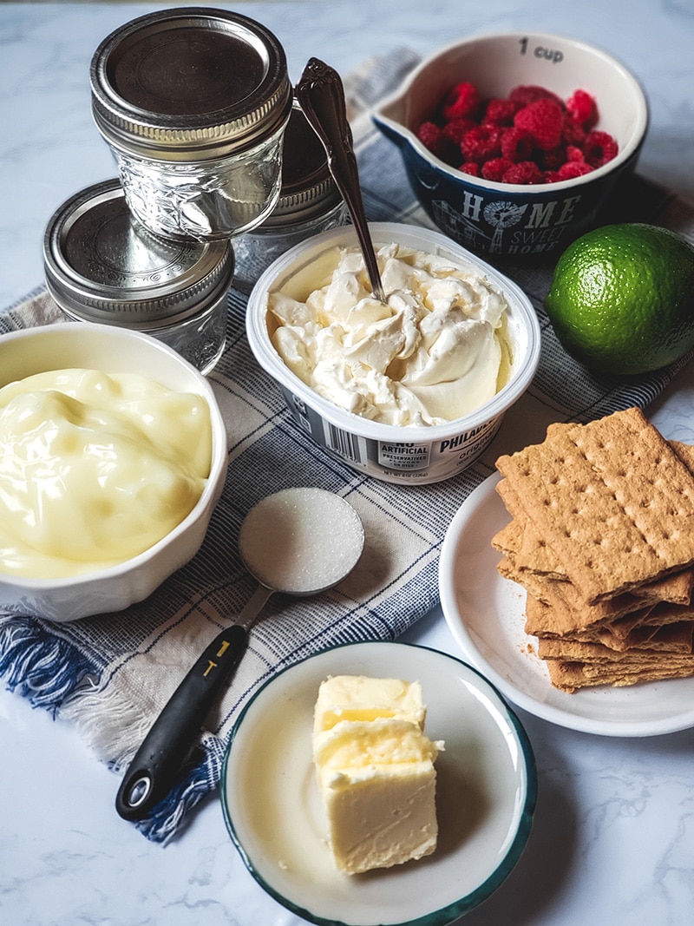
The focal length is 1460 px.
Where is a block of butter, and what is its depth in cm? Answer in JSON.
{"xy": [376, 771], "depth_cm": 46.2}
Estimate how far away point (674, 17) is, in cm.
78.2
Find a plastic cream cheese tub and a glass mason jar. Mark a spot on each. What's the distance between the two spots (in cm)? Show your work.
Plastic cream cheese tub: at (363, 430), depth: about 54.6 cm
Glass mason jar: at (193, 120), depth: about 54.1 cm
Offset across the image: about 13.1 cm
Depth offset = 54.6 - 54.1 = 0.5 cm
Total distance = sqrt(offset across the image^2 + depth offset^2) = sqrt(13.1^2 + 0.5^2) = 13.1 cm
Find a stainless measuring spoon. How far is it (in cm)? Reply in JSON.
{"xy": [277, 562], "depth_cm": 54.5}
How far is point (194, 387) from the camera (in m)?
0.558
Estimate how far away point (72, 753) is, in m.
0.519
